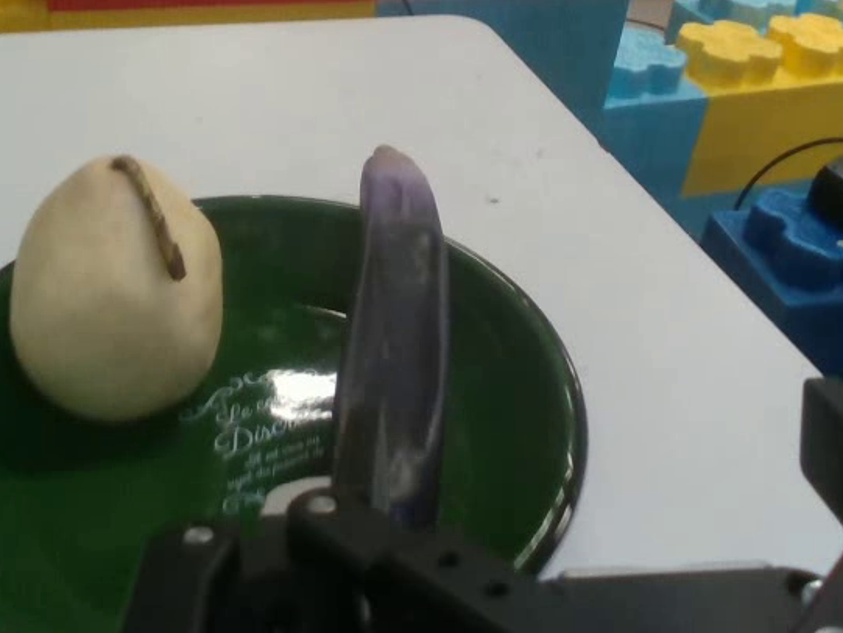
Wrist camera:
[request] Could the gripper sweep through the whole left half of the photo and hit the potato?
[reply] yes
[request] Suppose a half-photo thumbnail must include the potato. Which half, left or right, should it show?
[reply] left
